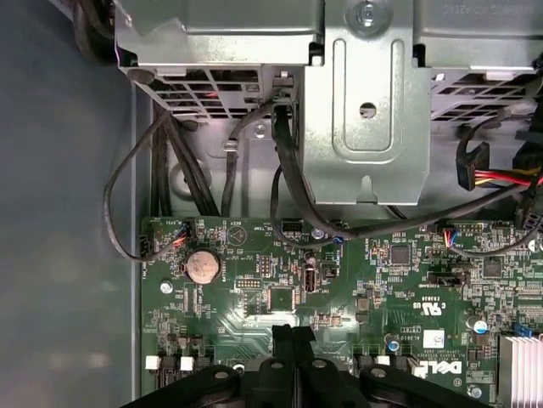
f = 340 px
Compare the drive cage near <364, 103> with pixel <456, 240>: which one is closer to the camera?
The drive cage near <364, 103>.
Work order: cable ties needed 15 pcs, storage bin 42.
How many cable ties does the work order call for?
15 pcs
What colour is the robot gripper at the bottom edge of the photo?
Black
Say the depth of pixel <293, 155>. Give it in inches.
5.4 in.
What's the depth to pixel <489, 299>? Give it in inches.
8.2 in.
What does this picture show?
A view from above into an open computer case, with a green board, bare metal brackets, dark cables and a gripper reaching in from the bottom.
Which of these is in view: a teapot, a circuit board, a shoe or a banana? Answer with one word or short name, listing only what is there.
Motherboard
